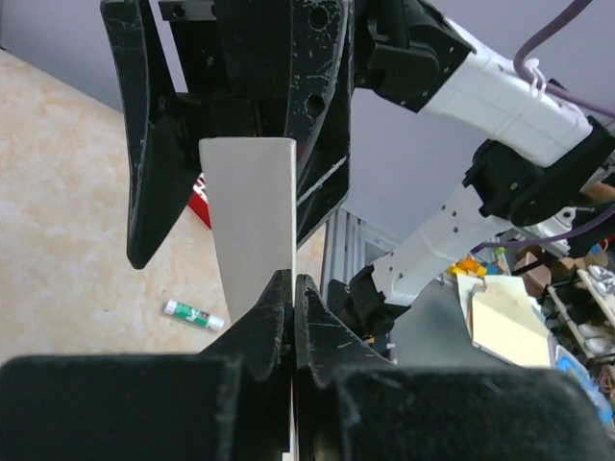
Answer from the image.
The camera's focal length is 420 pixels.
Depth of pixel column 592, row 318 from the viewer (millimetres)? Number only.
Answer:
2605
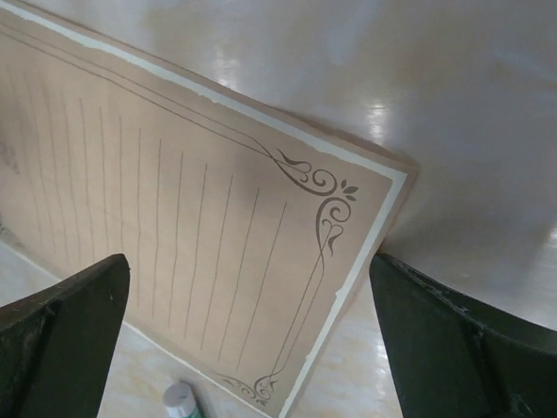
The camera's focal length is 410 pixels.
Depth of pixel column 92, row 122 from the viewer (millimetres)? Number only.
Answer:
186
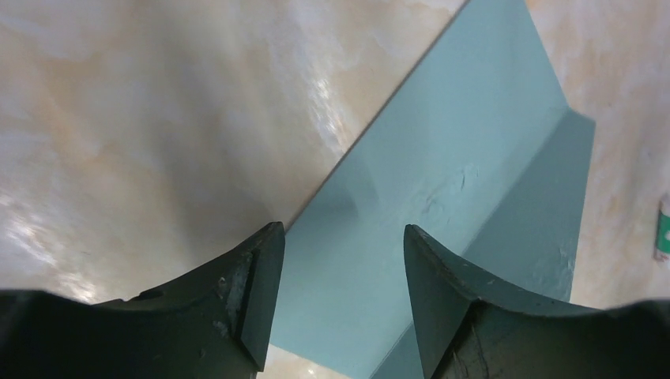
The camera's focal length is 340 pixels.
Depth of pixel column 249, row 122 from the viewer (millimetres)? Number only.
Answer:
133
